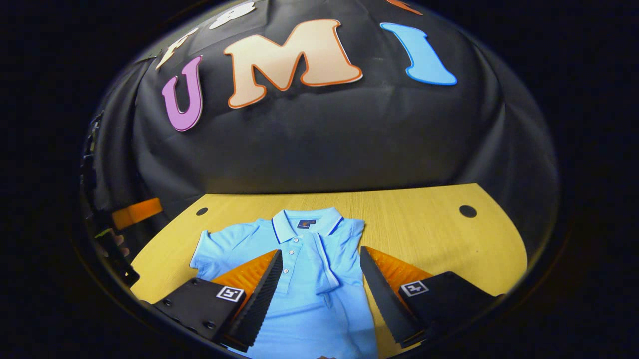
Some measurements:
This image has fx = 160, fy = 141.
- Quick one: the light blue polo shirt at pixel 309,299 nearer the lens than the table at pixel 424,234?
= Yes
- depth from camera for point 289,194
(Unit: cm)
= 50
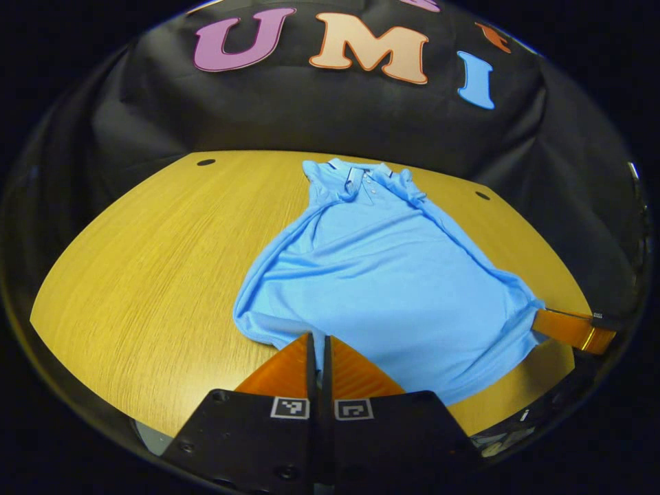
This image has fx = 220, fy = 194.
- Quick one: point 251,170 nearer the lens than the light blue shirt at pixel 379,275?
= No
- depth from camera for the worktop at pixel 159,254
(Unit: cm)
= 23
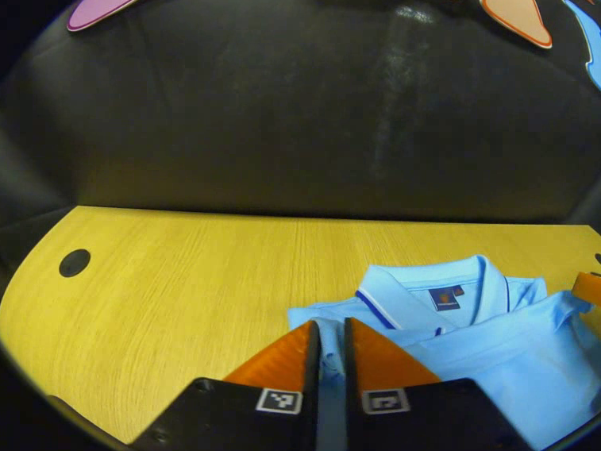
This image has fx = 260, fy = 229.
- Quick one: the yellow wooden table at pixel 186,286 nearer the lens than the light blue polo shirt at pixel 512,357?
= No
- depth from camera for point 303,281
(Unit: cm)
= 22
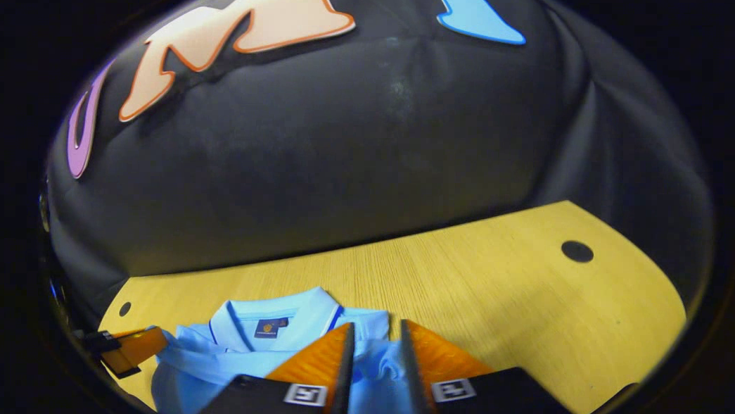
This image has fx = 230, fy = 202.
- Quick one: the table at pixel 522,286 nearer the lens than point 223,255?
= Yes
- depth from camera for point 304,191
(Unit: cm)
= 27
